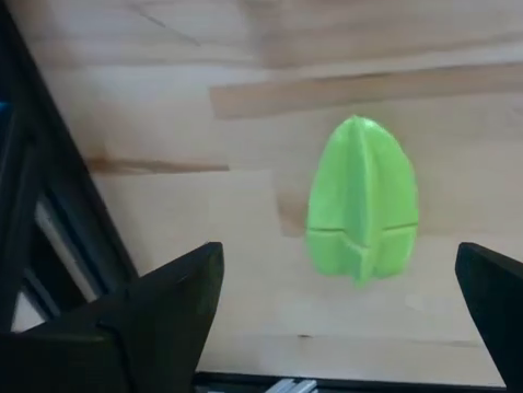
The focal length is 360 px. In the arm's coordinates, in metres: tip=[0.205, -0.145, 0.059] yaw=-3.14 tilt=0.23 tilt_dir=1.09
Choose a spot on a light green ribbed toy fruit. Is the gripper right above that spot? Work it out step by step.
Light green ribbed toy fruit: at (362, 201)
Where the gripper would land: (351, 190)
Offset right in the picture ~ 0.005 m
Offset up in the picture ~ -0.004 m
Picture right, in the arm's axes = (cos(yaw), sin(yaw)) = (cos(-3.14), sin(-3.14)) = (-1.000, -0.002)
Picture up, in the arm's axes = (-sin(yaw), cos(yaw)) = (0.002, -1.000)
Move = offset right * picture right + offset up * picture up = 0.005 * (-1.000, -0.002) + (-0.004) * (0.002, -1.000) = (-0.005, 0.004) m
Goal = tip + move = (0.205, -0.145) + (-0.005, 0.004) = (0.200, -0.141) m
Length of the move = sqrt((-0.005)**2 + 0.004**2) = 0.006 m
Lined up (within 0.02 m)? 0.006 < 0.02, so yes
